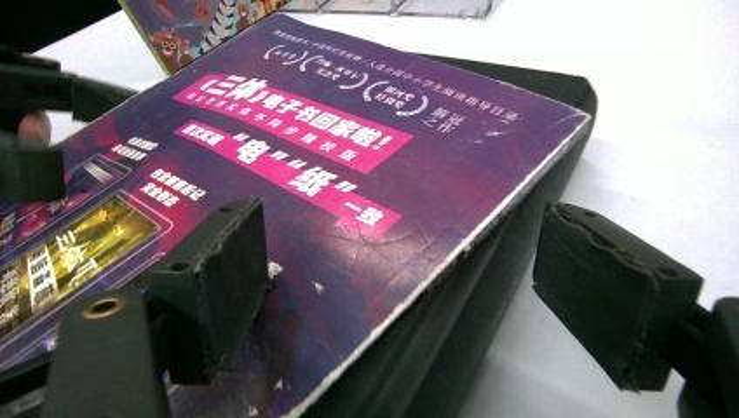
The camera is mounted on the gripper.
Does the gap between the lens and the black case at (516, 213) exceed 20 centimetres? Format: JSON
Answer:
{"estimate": false}
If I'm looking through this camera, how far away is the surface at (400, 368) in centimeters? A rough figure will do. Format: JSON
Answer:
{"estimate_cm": 9}
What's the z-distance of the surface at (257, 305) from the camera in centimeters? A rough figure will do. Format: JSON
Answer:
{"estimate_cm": 8}
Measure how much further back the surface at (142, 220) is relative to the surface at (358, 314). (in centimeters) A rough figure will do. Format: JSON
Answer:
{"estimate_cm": 3}
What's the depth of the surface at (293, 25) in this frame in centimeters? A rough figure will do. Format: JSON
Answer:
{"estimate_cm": 21}
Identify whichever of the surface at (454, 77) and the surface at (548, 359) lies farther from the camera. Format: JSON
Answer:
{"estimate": "surface at (454, 77)"}
